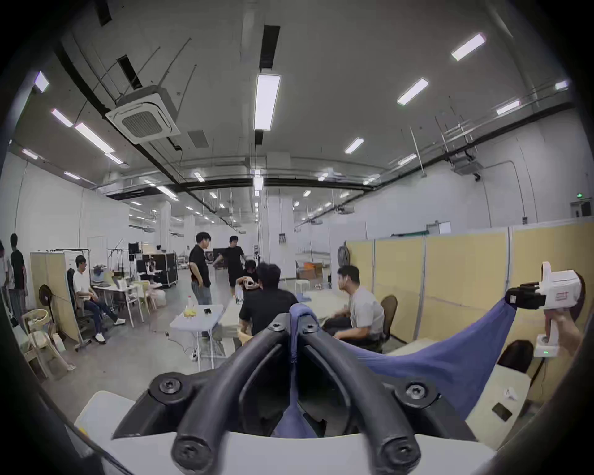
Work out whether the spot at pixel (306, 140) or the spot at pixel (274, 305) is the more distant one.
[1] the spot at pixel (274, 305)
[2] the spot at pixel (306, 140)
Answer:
2
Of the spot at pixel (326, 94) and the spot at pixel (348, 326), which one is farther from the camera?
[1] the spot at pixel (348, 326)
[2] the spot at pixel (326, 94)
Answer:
2
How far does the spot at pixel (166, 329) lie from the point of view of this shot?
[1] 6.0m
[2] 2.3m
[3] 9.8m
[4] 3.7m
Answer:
2
